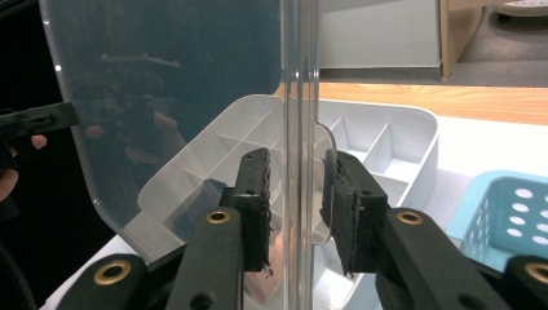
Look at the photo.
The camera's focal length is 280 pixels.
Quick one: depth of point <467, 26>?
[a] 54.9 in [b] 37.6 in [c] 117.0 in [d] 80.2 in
a
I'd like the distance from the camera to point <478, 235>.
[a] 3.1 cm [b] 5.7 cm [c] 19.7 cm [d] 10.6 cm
c
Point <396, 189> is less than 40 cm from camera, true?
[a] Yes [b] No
a
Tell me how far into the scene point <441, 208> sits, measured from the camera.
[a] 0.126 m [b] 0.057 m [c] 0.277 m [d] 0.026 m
c
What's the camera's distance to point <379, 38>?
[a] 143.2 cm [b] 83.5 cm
a
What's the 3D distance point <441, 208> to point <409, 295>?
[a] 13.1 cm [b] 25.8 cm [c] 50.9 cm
b
